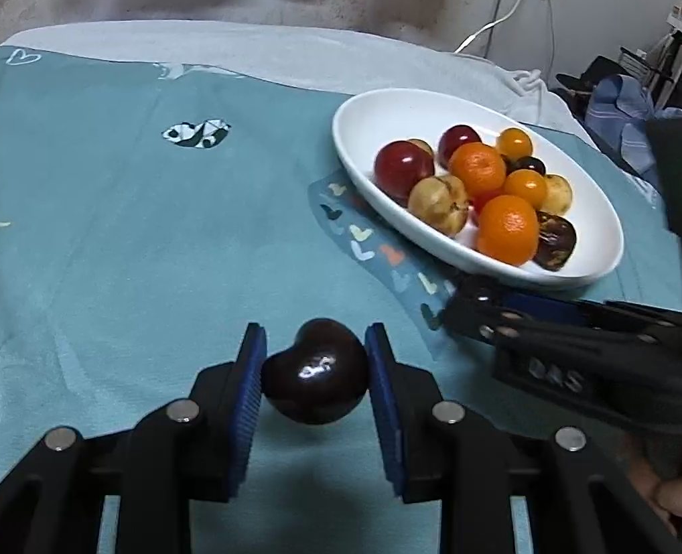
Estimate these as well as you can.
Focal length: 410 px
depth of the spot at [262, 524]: 13.8cm.
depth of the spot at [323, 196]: 26.8cm.
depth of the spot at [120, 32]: 43.2cm.
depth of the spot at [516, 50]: 108.2cm.
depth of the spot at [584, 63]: 114.2cm.
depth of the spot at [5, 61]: 31.6cm.
